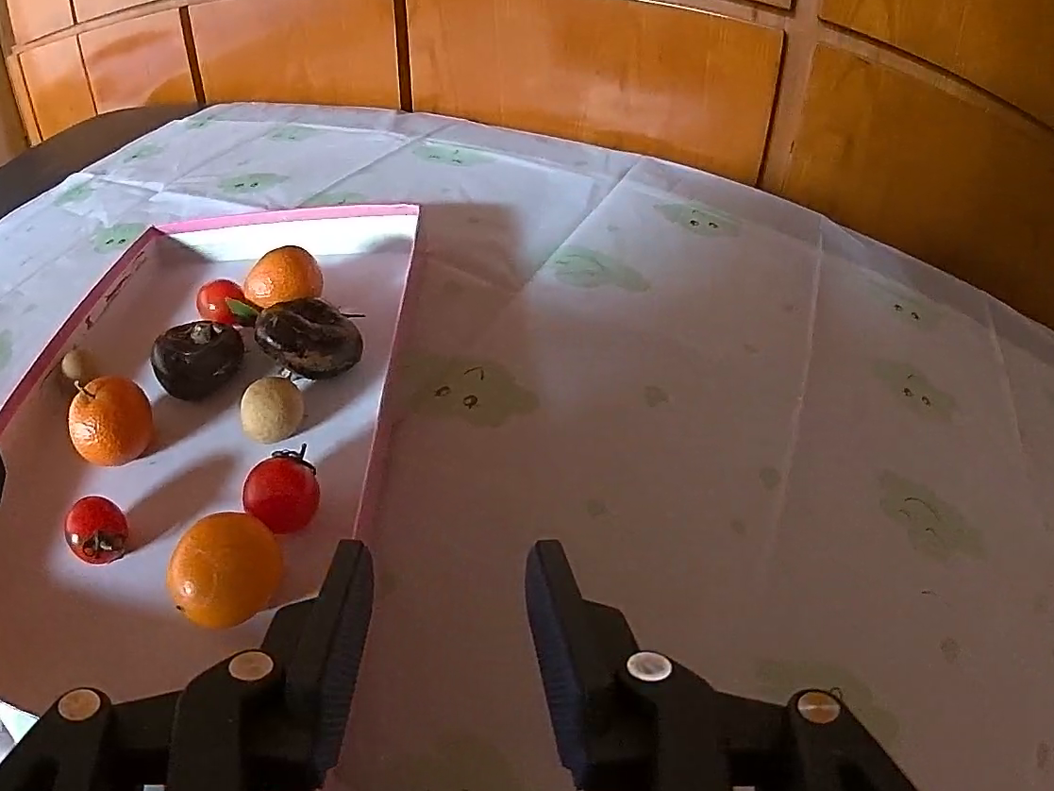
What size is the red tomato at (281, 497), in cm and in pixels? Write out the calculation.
Actual size: about 2.8 cm
Edge pixels: (271, 457), (290, 533)
Size in the image = sqrt((290 - 271)^2 + (533 - 457)^2) = 78 px
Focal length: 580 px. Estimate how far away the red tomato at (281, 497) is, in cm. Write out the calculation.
Depth = focal length * actual size / size in the image = 580 * 2.8 / 78 = 20.8 cm
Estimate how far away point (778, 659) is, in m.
0.165
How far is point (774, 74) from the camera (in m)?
0.362
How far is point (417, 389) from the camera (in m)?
0.259
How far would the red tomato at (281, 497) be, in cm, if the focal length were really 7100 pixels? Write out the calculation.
Depth = focal length * actual size / size in the image = 7100 * 2.8 / 78 = 254.9 cm
